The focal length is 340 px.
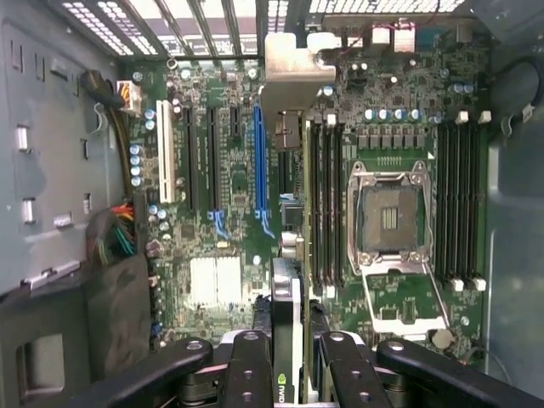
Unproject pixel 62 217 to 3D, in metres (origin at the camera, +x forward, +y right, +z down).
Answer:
(0.209, -0.132, 0.006)

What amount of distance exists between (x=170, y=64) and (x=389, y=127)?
0.658 feet

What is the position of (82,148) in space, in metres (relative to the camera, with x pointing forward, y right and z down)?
(0.235, -0.133, -0.042)

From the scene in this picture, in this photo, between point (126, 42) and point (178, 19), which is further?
point (126, 42)

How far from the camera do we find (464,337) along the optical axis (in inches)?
12.38

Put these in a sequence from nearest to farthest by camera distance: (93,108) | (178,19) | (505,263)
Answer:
(178,19), (93,108), (505,263)

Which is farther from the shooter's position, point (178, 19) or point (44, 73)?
point (178, 19)

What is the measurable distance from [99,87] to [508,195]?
333 mm

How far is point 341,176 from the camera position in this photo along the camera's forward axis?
0.295 m

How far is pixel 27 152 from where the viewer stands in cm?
17.9

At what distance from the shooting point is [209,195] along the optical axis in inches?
11.56

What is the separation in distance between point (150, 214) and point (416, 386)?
0.252 metres

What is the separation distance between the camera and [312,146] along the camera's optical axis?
29.5 centimetres

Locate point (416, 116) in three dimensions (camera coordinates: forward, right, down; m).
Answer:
(0.290, 0.127, -0.080)

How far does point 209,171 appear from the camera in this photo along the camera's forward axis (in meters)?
0.291

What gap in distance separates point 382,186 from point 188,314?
211 mm

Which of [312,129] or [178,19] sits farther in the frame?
[312,129]

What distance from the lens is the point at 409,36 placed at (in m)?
0.264

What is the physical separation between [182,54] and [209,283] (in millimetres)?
199

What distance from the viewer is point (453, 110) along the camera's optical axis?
0.297 metres

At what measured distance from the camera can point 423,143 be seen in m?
0.294

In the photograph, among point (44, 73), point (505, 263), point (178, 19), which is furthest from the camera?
point (505, 263)

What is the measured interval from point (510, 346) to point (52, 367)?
337 millimetres
